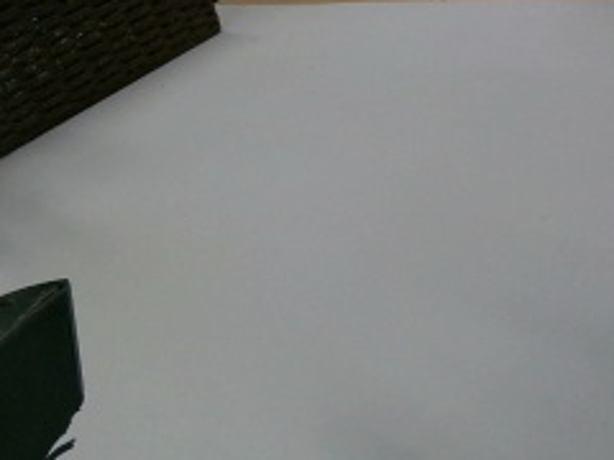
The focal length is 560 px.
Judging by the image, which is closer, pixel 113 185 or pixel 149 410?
pixel 149 410

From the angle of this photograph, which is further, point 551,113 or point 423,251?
point 551,113

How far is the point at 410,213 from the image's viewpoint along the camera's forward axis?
0.787 feet

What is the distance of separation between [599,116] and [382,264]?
0.432ft

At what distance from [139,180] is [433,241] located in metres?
0.191

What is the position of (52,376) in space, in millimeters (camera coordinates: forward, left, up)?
(80, 38, -22)

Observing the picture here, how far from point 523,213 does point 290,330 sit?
0.103 meters

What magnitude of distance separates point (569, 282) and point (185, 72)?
38.3 centimetres

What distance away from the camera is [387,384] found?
0.173m

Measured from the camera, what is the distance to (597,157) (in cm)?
23.8

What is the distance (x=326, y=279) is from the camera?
22.0 cm

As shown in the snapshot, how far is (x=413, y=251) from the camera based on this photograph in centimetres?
21.9

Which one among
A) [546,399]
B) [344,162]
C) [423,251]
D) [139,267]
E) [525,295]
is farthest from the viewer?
[344,162]

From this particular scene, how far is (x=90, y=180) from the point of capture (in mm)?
353

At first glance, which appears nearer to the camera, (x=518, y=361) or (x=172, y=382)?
(x=518, y=361)

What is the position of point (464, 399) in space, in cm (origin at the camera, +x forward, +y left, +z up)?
(16.2, -4.6, -5.0)

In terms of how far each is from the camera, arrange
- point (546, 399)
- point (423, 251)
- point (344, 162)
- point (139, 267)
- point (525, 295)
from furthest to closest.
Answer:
point (344, 162)
point (139, 267)
point (423, 251)
point (525, 295)
point (546, 399)

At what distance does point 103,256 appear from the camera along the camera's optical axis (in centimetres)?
27.6

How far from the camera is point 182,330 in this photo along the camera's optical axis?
0.217 meters

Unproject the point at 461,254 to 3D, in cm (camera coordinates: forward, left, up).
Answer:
(21.2, -5.9, -0.9)

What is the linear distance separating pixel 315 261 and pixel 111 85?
0.331 meters

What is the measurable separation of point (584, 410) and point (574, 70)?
21.5 cm

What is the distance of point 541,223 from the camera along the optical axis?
214mm
